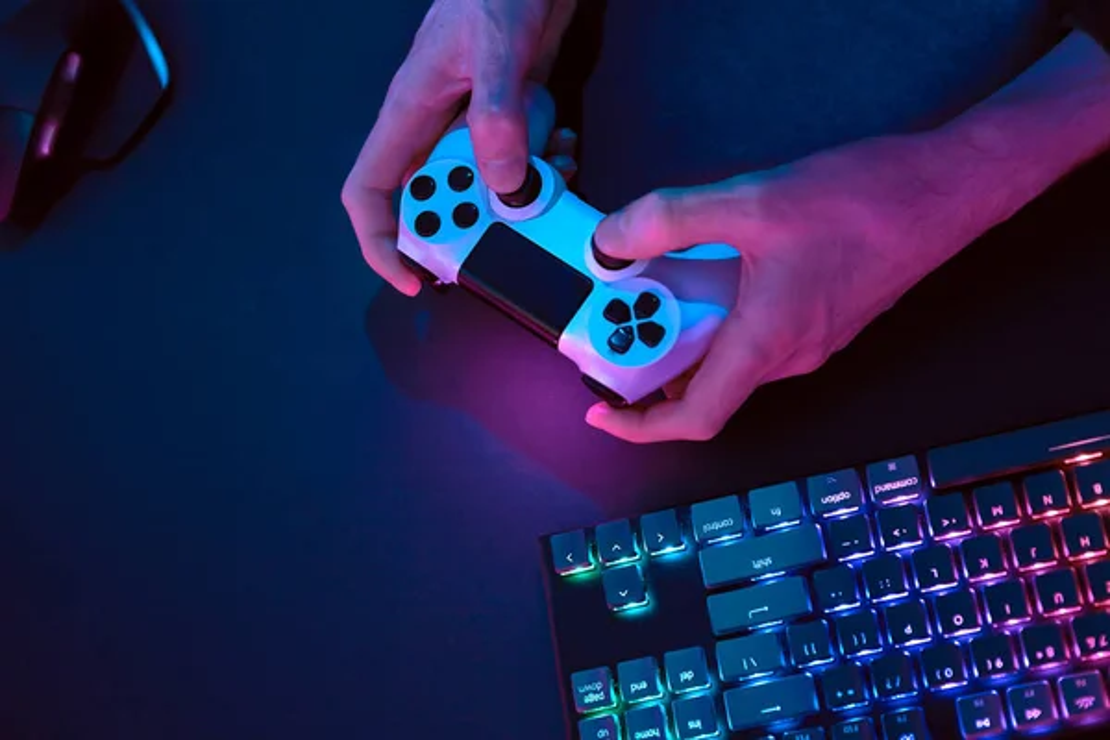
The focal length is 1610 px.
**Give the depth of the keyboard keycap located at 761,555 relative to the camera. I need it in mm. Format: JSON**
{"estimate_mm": 658}

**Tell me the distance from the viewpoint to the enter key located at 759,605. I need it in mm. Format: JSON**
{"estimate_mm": 656}

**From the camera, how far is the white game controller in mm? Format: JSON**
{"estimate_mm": 663}

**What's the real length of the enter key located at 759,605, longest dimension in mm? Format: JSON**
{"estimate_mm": 41}

